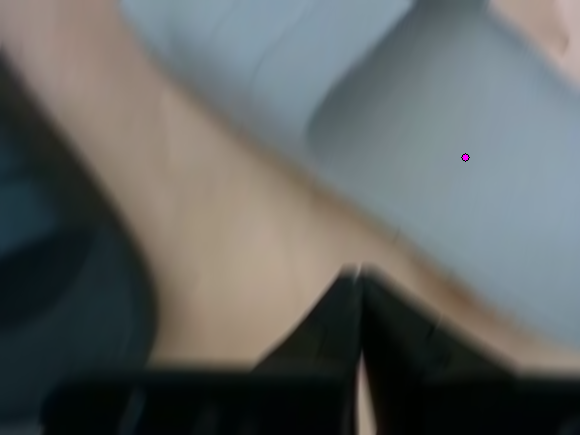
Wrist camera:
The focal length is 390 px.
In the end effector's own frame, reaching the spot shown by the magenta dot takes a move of 0.059 m right, 0.023 m up and 0.077 m forward.
